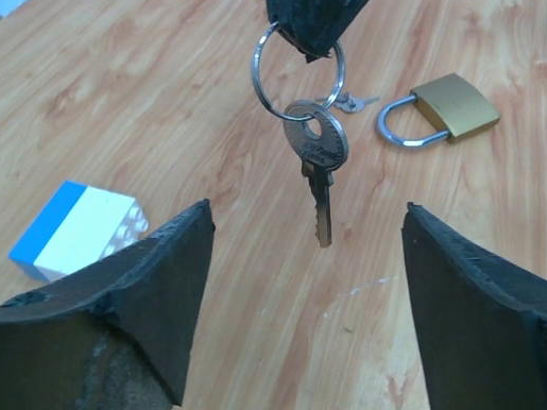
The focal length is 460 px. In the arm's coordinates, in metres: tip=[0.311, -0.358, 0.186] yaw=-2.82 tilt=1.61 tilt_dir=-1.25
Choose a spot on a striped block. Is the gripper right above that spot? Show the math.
Striped block: pixel (90, 221)
Spot straight below the gripper: (308, 213)
Gap right in the picture ≈ -0.154 m
Gap up in the picture ≈ 0.087 m
Picture right, in the arm's axes = (cos(yaw), sin(yaw)) = (cos(-2.82), sin(-2.82)) = (-0.949, -0.316)
Picture up, in the arm's axes = (-sin(yaw), cos(yaw)) = (0.316, -0.949)
Move = gap right × picture right + gap up × picture up = -0.154 × (-0.949, -0.316) + 0.087 × (0.316, -0.949) = (0.174, -0.034) m
New position = tip + move = (0.311, -0.358) + (0.174, -0.034) = (0.485, -0.392) m
Length of the move = √(0.174² + (-0.034)²) = 0.177 m
Lined up (within 0.02 m)? 0.177 ≥ 0.02, so no
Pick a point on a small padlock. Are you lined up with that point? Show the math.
Small padlock: pixel (449, 102)
Spot straight below the gripper: (308, 213)
Gap right in the picture ≈ 0.115 m
Gap up in the picture ≈ 0.221 m
Picture right, in the arm's axes = (cos(yaw), sin(yaw)) = (cos(-2.82), sin(-2.82)) = (-0.949, -0.316)
Picture up, in the arm's axes = (-sin(yaw), cos(yaw)) = (0.316, -0.949)
Move = gap right × picture right + gap up × picture up = 0.115 × (-0.949, -0.316) + 0.221 × (0.316, -0.949) = (-0.039, -0.246) m
New position = tip + move = (0.311, -0.358) + (-0.039, -0.246) = (0.272, -0.604) m
Length of the move = √((-0.039)² + (-0.246)²) = 0.249 m
Lined up (within 0.02 m)? 0.249 ≥ 0.02, so no
